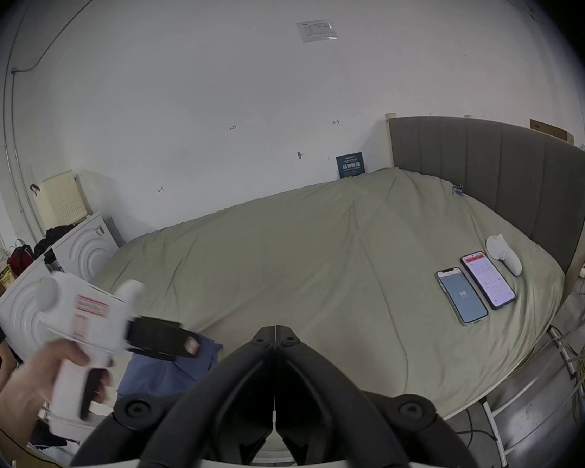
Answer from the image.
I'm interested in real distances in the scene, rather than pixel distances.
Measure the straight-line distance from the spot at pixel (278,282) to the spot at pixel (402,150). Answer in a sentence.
Measured point to point, the spot at pixel (278,282) and the spot at pixel (402,150) are 990mm apart.
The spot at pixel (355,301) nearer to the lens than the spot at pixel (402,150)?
yes
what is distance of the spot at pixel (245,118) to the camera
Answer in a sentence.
The estimated depth of the spot at pixel (245,118) from the camera is 1045mm.
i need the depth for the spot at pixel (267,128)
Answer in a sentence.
Seen from the camera, the spot at pixel (267,128) lies at a depth of 1086mm.
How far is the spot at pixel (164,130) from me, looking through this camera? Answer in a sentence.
Seen from the camera, the spot at pixel (164,130) lies at a depth of 1010mm.
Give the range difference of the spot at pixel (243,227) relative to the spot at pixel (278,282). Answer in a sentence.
From the camera, the spot at pixel (243,227) is more distant than the spot at pixel (278,282) by 351mm.
